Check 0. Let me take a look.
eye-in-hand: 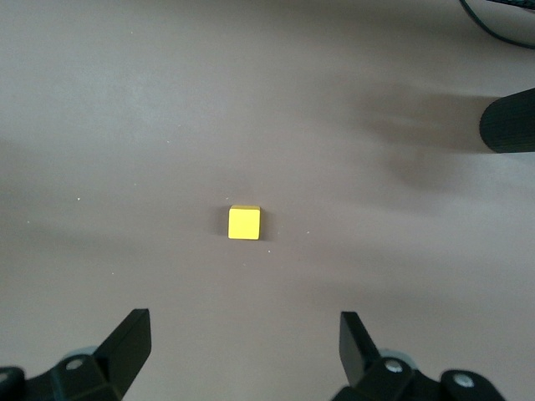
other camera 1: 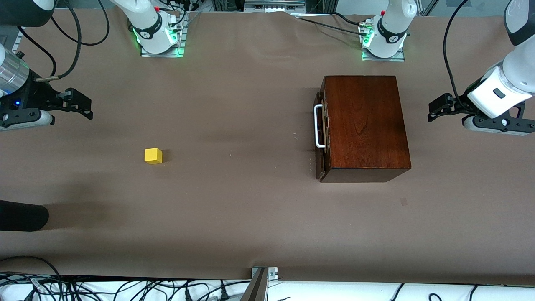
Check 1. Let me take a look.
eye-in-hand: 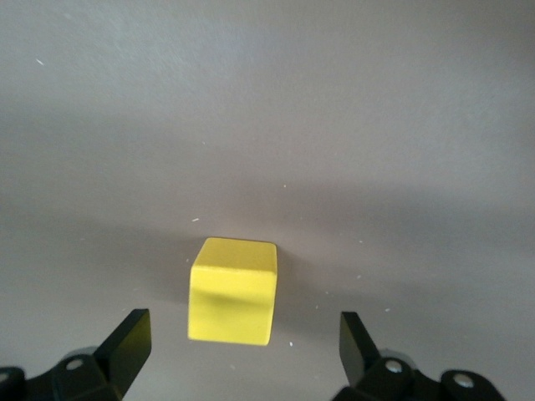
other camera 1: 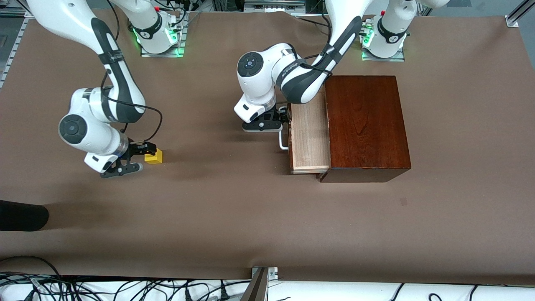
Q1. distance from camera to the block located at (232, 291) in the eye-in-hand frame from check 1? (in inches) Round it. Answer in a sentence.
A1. The depth is 7 inches.

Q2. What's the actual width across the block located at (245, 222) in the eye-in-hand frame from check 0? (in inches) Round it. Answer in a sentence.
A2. I'd say 2 inches.

